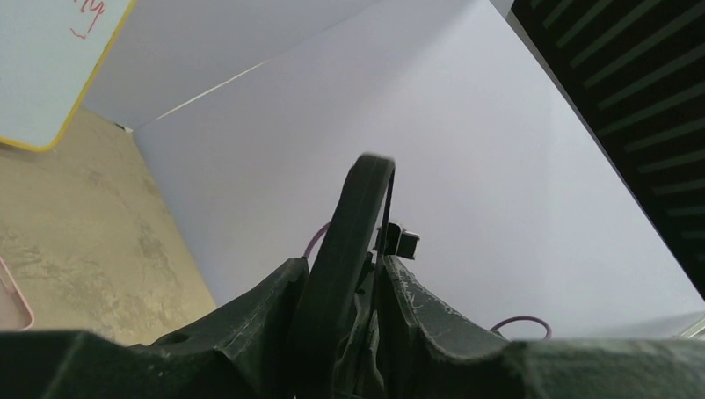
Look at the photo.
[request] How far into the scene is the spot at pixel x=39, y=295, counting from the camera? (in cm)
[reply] About 38.8 cm from the camera.
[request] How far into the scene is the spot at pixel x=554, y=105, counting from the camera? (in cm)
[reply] About 87.7 cm from the camera.
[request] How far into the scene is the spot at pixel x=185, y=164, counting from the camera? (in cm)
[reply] About 87.6 cm from the camera.
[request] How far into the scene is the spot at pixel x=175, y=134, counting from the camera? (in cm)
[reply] About 88.9 cm from the camera.
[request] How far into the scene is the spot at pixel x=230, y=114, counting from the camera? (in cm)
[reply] About 89.4 cm from the camera.
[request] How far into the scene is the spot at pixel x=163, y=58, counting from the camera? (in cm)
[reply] About 73.6 cm from the camera.
